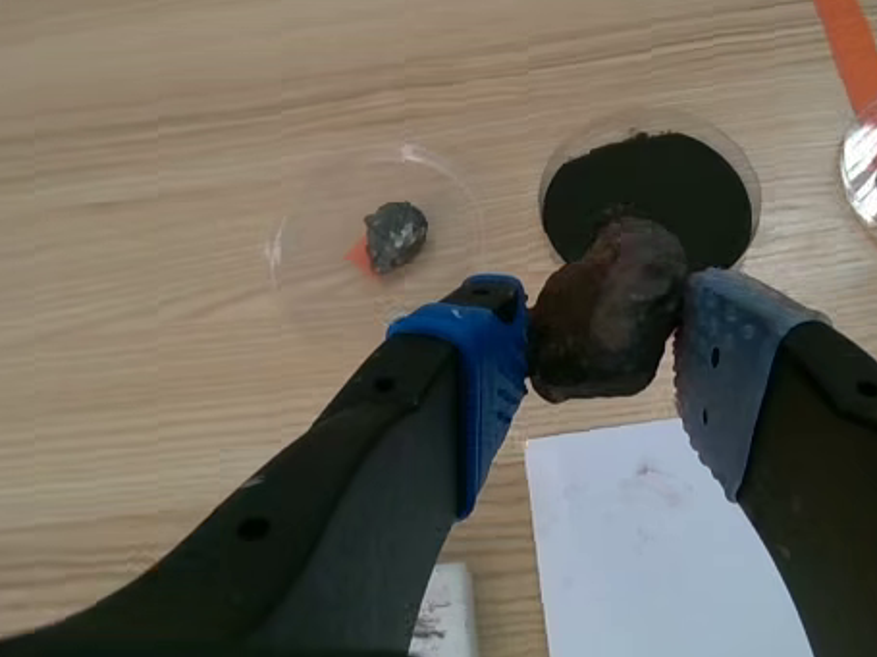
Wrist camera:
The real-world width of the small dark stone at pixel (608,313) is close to 3 centimetres.
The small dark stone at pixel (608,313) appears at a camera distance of 14 centimetres.
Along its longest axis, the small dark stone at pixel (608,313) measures 4 centimetres.
